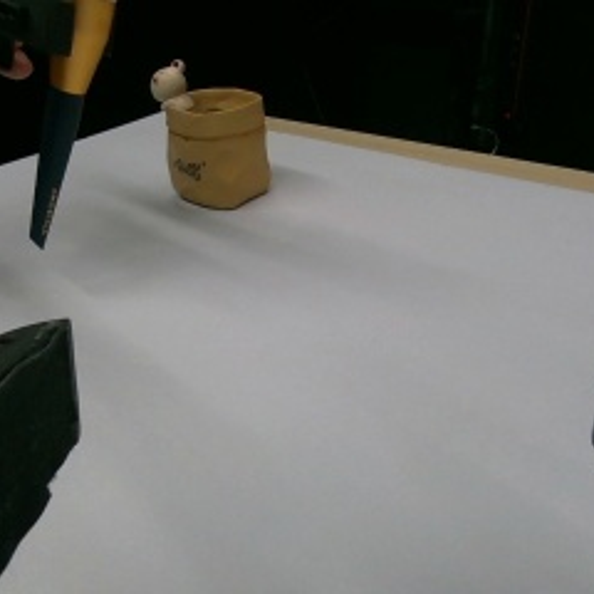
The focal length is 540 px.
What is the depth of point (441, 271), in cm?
32.5
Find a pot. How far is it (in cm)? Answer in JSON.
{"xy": [219, 147], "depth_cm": 40.3}
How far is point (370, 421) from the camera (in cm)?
23.2
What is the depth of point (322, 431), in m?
0.230
